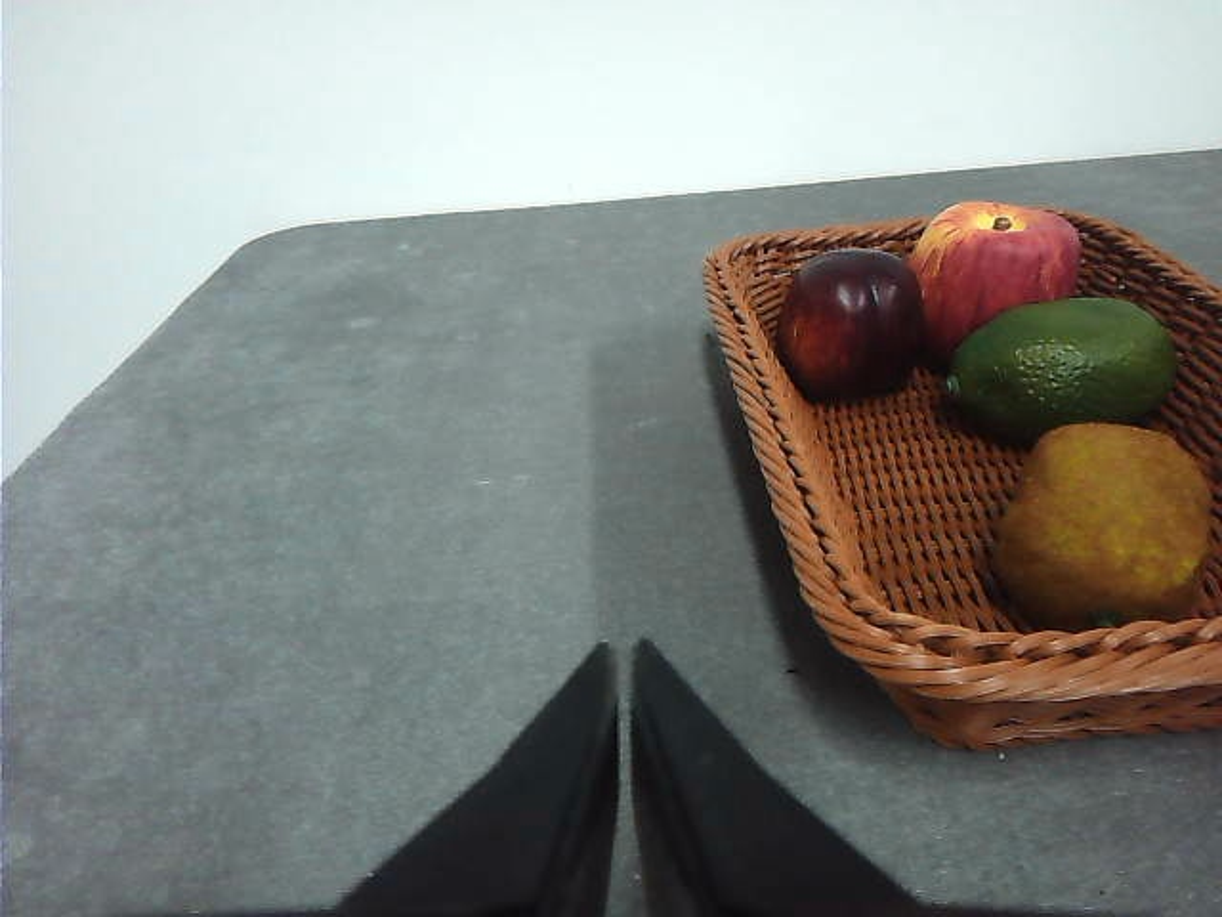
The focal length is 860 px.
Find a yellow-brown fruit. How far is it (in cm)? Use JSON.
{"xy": [1106, 522], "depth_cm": 24.1}
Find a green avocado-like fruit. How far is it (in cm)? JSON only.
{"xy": [1064, 365], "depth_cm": 31.8}
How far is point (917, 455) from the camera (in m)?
0.346
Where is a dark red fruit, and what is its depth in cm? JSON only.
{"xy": [850, 321], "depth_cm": 35.4}
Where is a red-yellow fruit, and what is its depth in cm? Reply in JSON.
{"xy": [993, 268], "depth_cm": 35.7}
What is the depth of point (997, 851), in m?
0.218
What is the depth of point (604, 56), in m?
0.638
